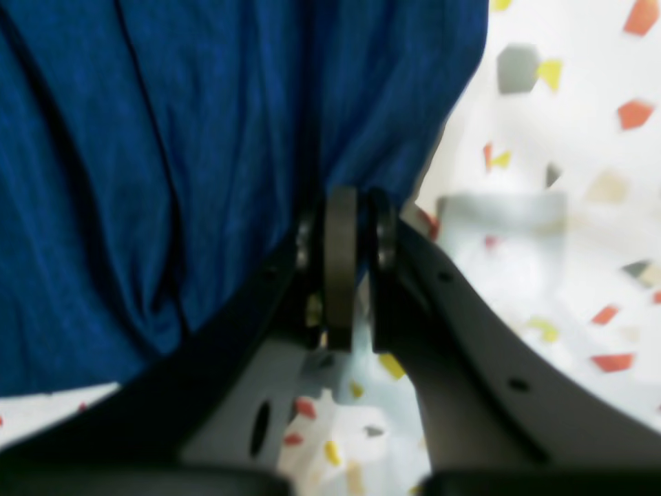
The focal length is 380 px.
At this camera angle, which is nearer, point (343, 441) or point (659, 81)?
point (659, 81)

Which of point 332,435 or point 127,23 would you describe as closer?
point 127,23

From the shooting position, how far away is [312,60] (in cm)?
11.6

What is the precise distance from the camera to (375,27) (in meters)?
0.11

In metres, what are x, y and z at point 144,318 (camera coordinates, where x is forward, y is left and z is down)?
(0.157, 0.075, 0.028)

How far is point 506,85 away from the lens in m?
0.11

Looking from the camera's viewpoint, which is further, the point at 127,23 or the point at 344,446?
the point at 344,446

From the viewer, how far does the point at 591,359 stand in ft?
0.42

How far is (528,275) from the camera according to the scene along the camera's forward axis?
126 millimetres

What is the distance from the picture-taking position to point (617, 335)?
12.4 cm

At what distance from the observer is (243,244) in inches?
5.35

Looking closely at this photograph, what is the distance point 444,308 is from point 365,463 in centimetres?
12.3

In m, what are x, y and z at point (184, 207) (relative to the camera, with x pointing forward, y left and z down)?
(0.142, 0.053, -0.015)

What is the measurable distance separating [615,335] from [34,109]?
0.22 m

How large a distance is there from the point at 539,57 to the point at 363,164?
0.198ft

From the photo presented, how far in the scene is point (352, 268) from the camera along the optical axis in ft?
0.31

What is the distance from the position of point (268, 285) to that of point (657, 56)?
0.407 feet

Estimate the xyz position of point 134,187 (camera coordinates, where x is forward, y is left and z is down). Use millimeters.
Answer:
(144, 72, -23)

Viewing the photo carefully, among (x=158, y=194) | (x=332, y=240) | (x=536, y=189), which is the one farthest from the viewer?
(x=158, y=194)

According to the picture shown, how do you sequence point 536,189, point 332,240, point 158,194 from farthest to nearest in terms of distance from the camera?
point 158,194, point 536,189, point 332,240

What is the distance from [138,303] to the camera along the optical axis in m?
0.16

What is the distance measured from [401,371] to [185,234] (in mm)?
99

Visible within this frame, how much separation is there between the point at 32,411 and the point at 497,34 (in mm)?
260
